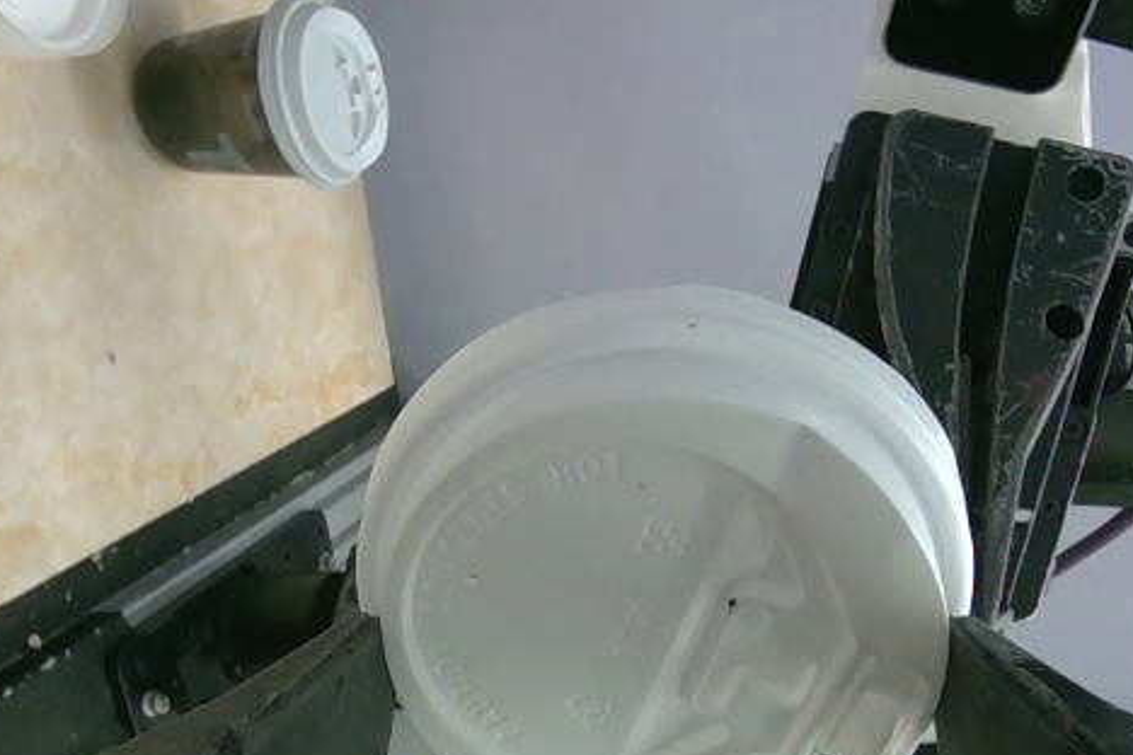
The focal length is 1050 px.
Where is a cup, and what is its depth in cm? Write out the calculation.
Position in the image: (260, 90)
Endpoints: (137, 69), (382, 100)
Span in the image = sqrt((382 - 137)^2 + (100 - 69)^2) = 247 px
Real span ≈ 11.8 cm
Distance from the camera = focal length * real span / span in the image = 1050 * 11.8 / 247 = 50.2 cm
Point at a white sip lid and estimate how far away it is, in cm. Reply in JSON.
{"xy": [666, 562], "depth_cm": 14.1}
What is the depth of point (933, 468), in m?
0.14
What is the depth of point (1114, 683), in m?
0.82
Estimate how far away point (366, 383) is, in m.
0.76
